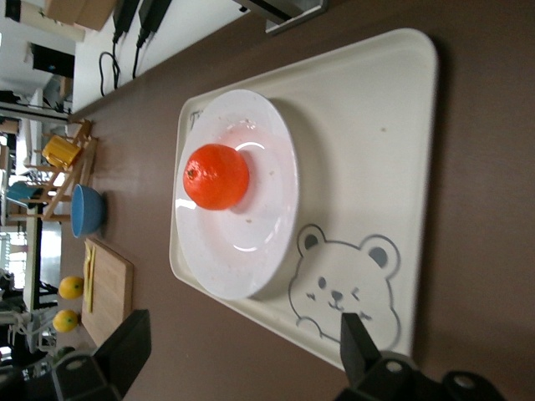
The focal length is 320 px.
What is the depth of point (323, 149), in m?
0.295
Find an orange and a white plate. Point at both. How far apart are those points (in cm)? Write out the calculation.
Orange: at (216, 171), depth: about 33.4 cm
White plate: at (235, 246), depth: about 37.8 cm
Difference in the image plane: about 8.5 cm
Depth difference = 37.8 - 33.4 = 4.4 cm
Straight-line distance = sqrt(difference in the image plane^2 + depth difference^2) = sqrt(8.5^2 + 4.4^2) = 9.6 cm
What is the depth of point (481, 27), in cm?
20.7
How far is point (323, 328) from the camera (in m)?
0.284
